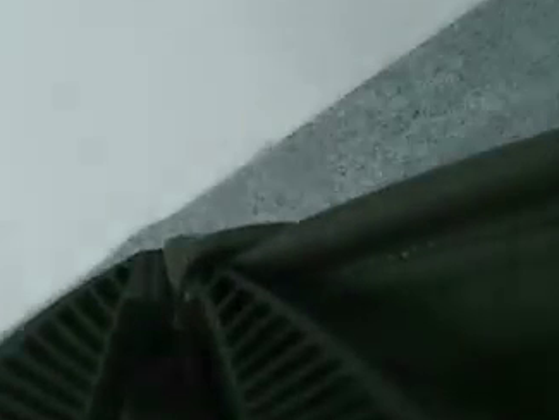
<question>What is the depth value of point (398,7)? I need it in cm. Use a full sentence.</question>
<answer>From the viewpoint of this photo, point (398,7) is 49.0 cm away.</answer>
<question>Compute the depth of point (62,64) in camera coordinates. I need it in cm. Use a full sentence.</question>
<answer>From the viewpoint of this photo, point (62,64) is 43.0 cm away.</answer>
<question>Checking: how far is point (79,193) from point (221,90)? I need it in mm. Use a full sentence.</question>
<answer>In the real scene, point (79,193) and point (221,90) are separated by 116 mm, point to point.</answer>
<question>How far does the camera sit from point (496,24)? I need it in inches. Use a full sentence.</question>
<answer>Measured from the camera, point (496,24) is 19.6 in away.</answer>
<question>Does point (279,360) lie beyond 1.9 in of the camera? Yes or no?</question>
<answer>yes</answer>
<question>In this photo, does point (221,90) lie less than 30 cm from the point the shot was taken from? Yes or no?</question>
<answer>no</answer>
